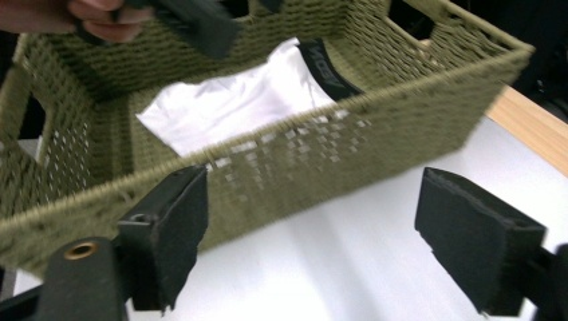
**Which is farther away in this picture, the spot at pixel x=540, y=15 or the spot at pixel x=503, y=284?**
the spot at pixel x=540, y=15

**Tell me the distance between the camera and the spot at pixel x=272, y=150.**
195 millimeters

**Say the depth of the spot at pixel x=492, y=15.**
1243 millimeters

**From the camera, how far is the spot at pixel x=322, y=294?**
229 millimeters

